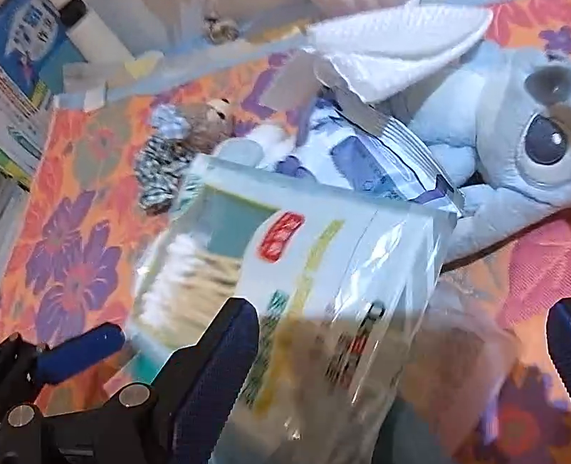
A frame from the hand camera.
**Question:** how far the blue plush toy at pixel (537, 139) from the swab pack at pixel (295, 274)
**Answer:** 0.10 meters

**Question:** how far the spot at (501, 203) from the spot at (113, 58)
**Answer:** 0.49 meters

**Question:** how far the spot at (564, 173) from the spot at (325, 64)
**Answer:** 0.10 meters

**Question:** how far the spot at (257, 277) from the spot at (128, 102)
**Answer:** 0.37 meters

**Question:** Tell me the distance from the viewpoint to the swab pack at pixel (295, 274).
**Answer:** 0.14 meters

